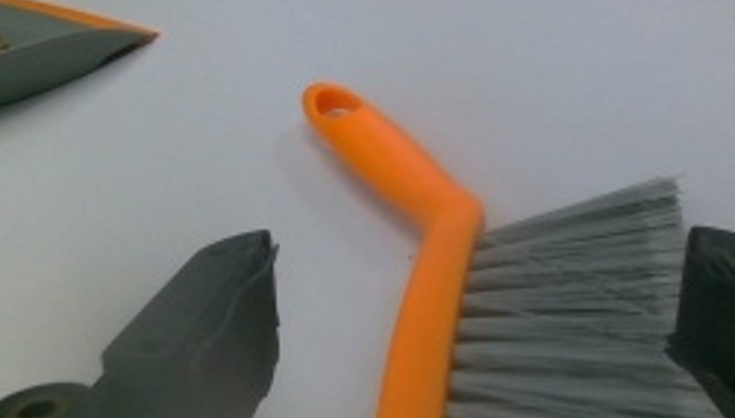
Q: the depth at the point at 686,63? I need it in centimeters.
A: Somewhere near 25.7 centimeters.
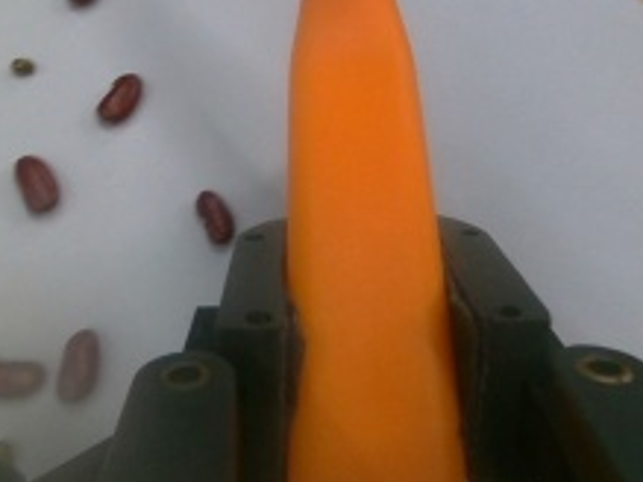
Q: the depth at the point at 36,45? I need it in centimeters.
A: Somewhere near 17.4 centimeters.
